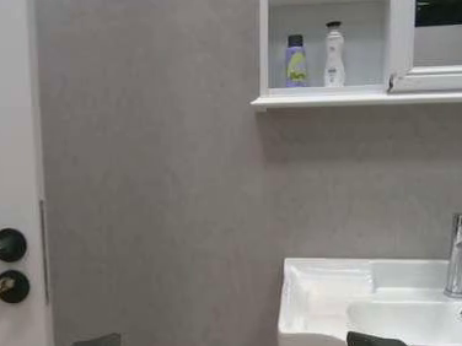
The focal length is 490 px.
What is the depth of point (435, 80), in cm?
99.9
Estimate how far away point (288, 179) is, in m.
1.19
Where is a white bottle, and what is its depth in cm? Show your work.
Position in the image: (334, 43)
Edges: (334, 21), (334, 86)
Size in pixels = 86 − 21 = 65 px
True size ≈ 14.7 cm
Distance from the camera = focal length × true size ÷ size in pixels = 490 × 14.7 ÷ 65 = 110.8 cm
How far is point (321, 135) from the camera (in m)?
1.16
